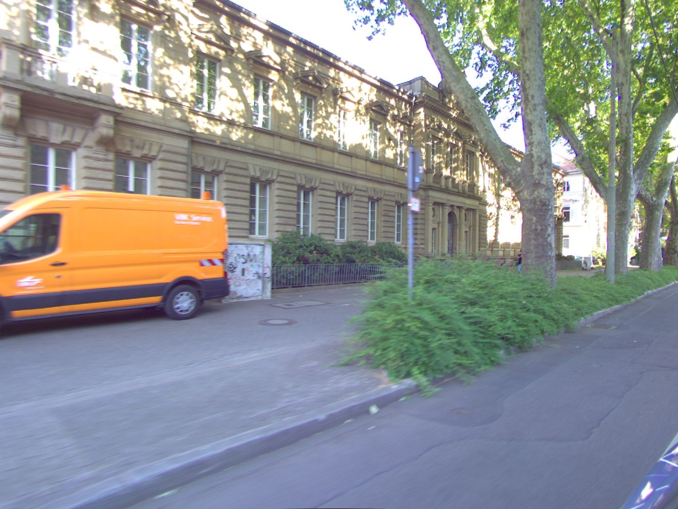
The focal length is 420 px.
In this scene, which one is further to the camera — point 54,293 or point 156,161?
point 156,161

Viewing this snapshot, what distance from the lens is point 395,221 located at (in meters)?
24.5

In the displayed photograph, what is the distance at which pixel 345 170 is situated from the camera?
20660 mm

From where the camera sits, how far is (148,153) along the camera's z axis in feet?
43.6

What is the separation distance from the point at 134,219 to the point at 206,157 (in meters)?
7.93

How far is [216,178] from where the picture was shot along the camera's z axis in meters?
16.0

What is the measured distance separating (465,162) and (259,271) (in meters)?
21.3

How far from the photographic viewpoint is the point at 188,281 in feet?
29.2

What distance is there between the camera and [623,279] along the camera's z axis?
1540 cm

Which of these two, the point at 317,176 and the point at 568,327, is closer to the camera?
the point at 568,327

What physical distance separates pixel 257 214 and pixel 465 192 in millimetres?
16098

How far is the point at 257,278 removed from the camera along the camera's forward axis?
11786mm

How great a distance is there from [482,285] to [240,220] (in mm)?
11558

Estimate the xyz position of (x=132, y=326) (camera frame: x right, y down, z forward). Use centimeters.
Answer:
(-374, 126, 762)

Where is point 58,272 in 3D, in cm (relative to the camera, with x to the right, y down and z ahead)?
(-466, 28, 695)

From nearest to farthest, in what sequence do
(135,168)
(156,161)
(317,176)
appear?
(156,161), (135,168), (317,176)

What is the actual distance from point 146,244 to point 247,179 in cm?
897

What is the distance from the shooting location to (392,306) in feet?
19.4

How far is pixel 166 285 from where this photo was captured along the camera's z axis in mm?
8242

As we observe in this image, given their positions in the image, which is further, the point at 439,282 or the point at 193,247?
the point at 193,247

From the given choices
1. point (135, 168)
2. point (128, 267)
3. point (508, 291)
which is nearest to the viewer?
point (508, 291)

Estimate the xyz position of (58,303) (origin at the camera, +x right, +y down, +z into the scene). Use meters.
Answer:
(-4.63, 0.77, 6.91)

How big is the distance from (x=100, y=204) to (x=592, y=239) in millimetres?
65390
